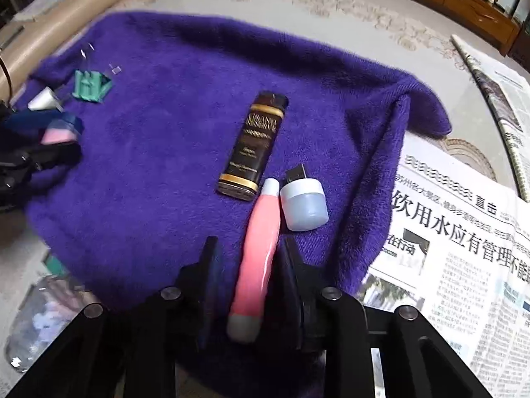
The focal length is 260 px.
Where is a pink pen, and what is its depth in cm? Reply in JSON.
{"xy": [244, 323], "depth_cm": 10.6}
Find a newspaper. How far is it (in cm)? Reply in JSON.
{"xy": [461, 255], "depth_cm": 12.4}
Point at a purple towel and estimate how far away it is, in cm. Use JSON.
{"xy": [135, 214], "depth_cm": 14.8}
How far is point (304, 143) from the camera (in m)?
0.164
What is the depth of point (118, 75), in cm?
21.2
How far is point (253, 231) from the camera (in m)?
0.128
